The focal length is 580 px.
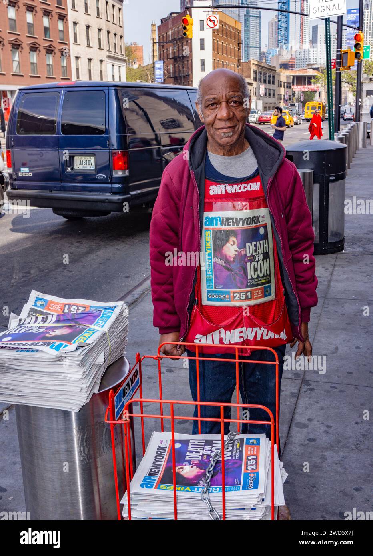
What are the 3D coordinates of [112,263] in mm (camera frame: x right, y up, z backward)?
(-993, 190, -7738)

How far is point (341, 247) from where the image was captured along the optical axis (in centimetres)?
772

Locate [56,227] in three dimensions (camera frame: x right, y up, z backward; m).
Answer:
(-2.26, 0.89, -10.05)

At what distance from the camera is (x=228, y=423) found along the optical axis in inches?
116

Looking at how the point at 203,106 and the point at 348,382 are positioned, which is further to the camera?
the point at 348,382

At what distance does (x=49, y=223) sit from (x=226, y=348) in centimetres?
841

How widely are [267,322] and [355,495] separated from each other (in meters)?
1.11

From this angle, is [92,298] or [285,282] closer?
[285,282]

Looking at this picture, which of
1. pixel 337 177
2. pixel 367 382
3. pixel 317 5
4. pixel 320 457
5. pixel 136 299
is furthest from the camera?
pixel 317 5

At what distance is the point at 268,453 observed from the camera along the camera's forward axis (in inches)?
82.0

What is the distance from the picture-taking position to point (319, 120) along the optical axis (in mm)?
25703

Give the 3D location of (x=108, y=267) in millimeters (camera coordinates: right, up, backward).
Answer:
(-1020, 133, -7543)

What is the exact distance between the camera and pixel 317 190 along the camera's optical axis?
7.32 metres

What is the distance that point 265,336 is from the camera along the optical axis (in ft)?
8.20

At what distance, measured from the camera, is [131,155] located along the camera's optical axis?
8.48 metres

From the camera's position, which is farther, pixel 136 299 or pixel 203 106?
pixel 136 299

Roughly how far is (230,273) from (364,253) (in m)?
5.63

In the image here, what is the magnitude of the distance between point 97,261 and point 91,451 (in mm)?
5881

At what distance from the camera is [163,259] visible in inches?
99.2

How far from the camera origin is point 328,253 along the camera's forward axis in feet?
24.9

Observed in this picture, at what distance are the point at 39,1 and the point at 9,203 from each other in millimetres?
40501

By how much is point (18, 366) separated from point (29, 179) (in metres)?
7.49

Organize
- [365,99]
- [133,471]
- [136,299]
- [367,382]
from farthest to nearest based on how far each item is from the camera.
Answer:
1. [365,99]
2. [136,299]
3. [367,382]
4. [133,471]
